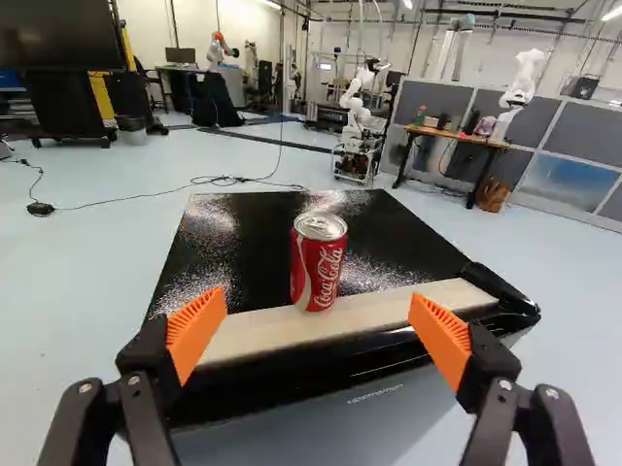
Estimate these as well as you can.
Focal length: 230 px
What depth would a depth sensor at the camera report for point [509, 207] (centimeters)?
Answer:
294 cm
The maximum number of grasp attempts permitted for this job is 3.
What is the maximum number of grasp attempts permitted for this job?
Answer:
A maximum of 3 grasp attempts is permitted.
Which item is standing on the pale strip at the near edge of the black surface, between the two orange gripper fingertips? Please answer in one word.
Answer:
Can
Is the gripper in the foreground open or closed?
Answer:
Open
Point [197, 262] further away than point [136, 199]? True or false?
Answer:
false
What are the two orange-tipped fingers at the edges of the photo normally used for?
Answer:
Gripping objects
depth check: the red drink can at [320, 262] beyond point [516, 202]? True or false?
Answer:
false
